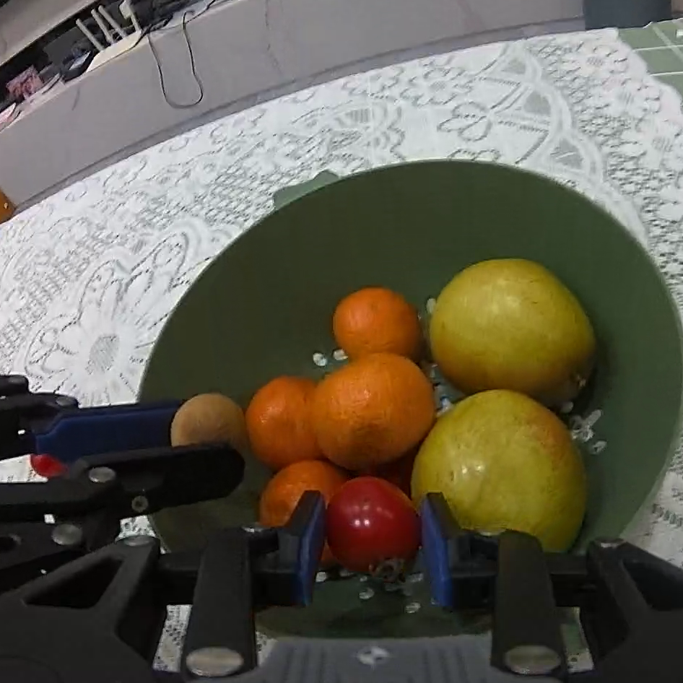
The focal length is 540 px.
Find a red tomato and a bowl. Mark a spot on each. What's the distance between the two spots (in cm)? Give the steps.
Red tomato: at (372, 521), depth ≈ 13.6 cm
Bowl: at (401, 228), depth ≈ 24.2 cm
Gap across the image ≈ 10.6 cm
Depth gap = 24.2 - 13.6 = 10.6 cm
Distance = √(gap across the image² + depth gap²) = √(10.6² + 10.6²) = 15.0 cm
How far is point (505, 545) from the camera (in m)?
0.092
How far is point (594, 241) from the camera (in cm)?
18.9
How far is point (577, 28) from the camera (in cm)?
120.3
